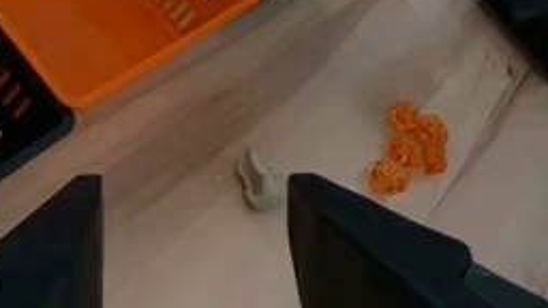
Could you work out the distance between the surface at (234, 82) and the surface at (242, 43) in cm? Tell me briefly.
Around 3.6 centimetres, point to point.
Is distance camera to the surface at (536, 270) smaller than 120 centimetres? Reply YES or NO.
YES.
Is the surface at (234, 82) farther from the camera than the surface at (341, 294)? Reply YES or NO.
YES.
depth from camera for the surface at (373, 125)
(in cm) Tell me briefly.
The surface at (373, 125) sits about 48.2 centimetres away.
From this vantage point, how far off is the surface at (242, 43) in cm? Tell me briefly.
Somewhere near 43.9 centimetres.
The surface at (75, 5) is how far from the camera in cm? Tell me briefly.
Close to 36.3 centimetres.
